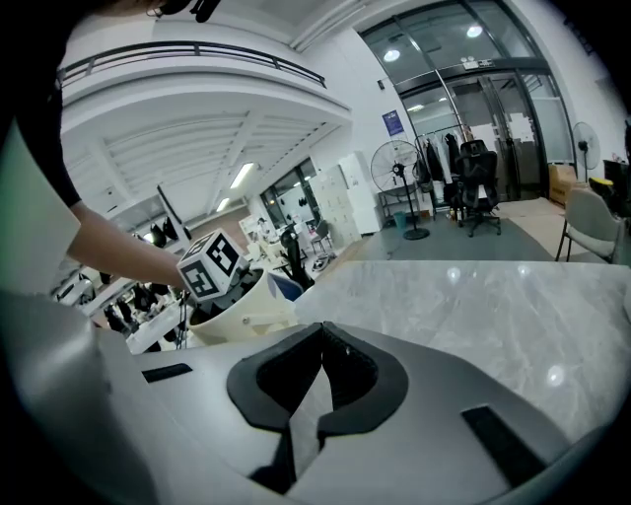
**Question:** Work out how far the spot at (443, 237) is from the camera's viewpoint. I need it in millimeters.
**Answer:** 1768 millimeters.

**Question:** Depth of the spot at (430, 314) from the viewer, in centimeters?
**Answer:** 25.0 centimeters.

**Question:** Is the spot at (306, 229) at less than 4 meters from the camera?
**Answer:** No.

